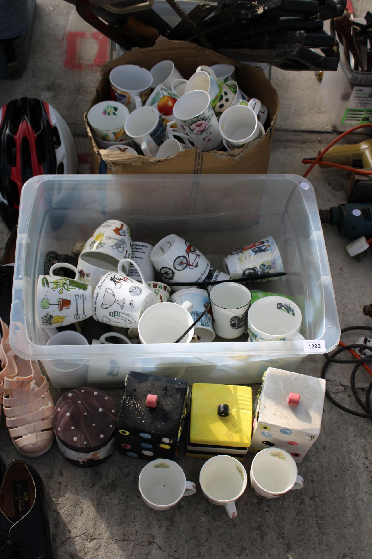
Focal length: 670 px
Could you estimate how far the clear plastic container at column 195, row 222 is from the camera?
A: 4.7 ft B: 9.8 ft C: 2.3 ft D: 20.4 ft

A

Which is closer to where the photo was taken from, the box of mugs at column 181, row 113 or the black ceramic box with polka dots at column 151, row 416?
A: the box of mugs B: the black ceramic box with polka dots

B

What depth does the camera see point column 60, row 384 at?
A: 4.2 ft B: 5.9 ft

A

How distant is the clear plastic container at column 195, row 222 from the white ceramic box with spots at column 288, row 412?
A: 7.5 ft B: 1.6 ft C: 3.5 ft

B

